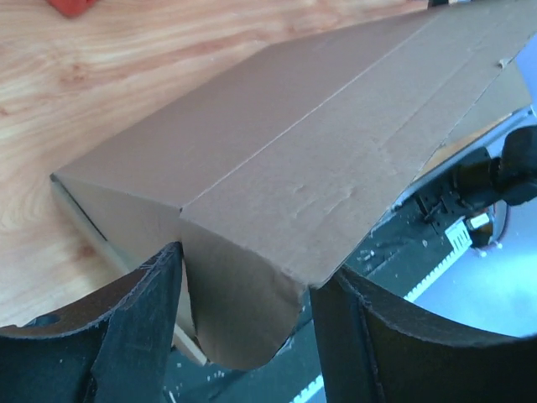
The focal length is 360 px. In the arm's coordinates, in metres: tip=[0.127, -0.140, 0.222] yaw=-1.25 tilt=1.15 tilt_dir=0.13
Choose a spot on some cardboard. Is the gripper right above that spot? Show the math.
Cardboard: pixel (260, 172)
Where the gripper would land: (244, 247)
Error right in the image ≈ 0.003 m
Error up in the image ≈ 0.031 m
Image right, in the arm's axes = (cos(yaw), sin(yaw)) = (cos(-1.25), sin(-1.25)) = (0.315, -0.949)
Image up, in the arm's axes = (-sin(yaw), cos(yaw)) = (0.949, 0.315)
Move = error right × image right + error up × image up = 0.003 × (0.315, -0.949) + 0.031 × (0.949, 0.315) = (0.030, 0.007) m
Goal = tip + move = (0.127, -0.140) + (0.030, 0.007) = (0.157, -0.133) m
Length of the move = √(0.030² + 0.007²) = 0.031 m
Lined up (within 0.02 m)? 0.031 ≥ 0.02, so no
